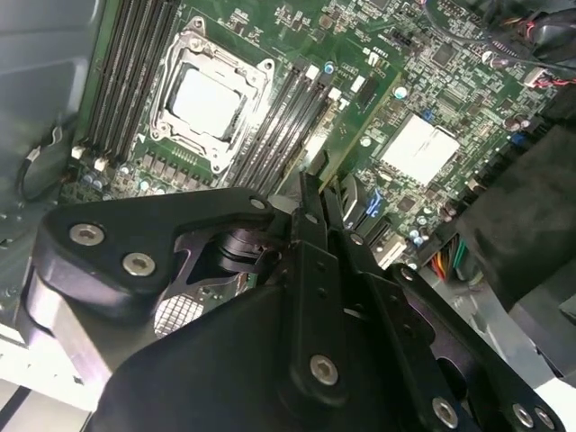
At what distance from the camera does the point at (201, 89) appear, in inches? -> 10.4
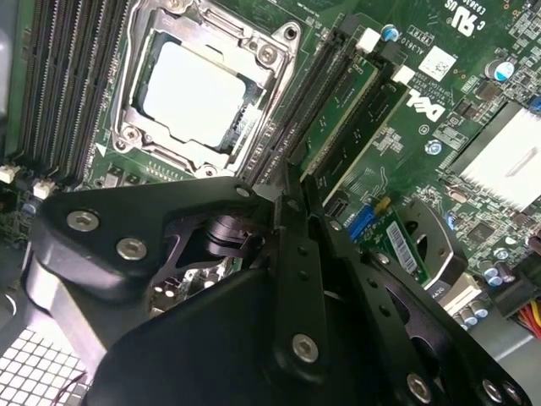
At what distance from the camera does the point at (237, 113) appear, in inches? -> 6.6
